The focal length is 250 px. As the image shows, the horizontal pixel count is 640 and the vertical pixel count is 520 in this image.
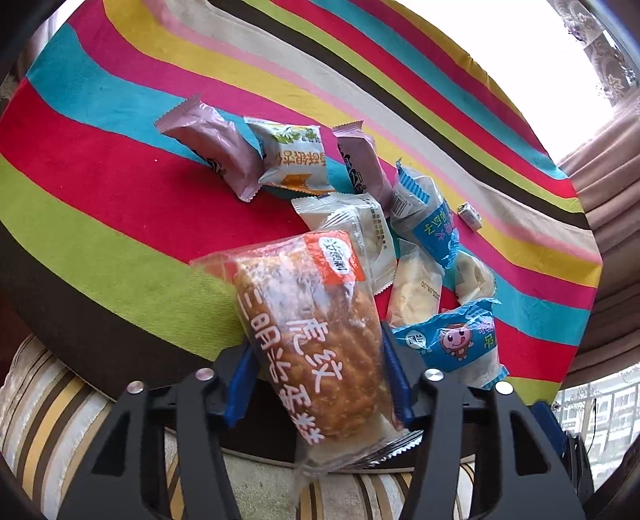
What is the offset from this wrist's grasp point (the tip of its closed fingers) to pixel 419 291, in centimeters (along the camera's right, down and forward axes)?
(6.9, -1.7, 3.3)

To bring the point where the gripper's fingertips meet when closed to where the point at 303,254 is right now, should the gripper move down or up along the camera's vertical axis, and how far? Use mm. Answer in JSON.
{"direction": "up", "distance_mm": 39}

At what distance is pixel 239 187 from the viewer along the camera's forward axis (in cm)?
14.7

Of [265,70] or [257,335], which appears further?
[265,70]

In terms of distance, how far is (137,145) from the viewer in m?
0.128

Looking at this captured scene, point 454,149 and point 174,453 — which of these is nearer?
point 174,453

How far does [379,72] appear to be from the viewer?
11.78 inches

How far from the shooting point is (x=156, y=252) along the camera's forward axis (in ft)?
0.386

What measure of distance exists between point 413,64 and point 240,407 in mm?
535

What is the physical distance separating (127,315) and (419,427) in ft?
0.468

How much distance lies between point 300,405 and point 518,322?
1.128ft

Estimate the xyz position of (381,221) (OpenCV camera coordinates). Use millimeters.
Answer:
(41, -31, 167)

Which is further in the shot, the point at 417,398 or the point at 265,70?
the point at 265,70

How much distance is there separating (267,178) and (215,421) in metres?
0.131

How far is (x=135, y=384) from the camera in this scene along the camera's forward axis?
6.2cm

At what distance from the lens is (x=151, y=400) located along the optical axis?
61 mm

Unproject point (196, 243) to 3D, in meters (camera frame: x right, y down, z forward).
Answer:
(-0.073, -0.013, 0.130)

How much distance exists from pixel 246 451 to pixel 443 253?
187mm

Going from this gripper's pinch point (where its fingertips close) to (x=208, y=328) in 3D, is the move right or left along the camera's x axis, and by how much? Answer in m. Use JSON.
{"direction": "left", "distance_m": 0.060}

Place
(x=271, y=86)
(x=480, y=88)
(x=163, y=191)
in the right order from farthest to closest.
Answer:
(x=480, y=88) > (x=271, y=86) > (x=163, y=191)

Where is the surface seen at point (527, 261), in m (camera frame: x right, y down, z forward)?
(0.341, -0.006, 0.304)

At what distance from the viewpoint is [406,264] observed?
0.173 meters

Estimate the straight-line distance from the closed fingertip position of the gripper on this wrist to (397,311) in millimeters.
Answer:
54

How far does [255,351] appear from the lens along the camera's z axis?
95 millimetres

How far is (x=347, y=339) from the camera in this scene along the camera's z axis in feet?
0.311

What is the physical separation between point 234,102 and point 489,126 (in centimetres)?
50.0

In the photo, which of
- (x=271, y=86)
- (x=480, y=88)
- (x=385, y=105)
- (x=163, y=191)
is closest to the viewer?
(x=163, y=191)
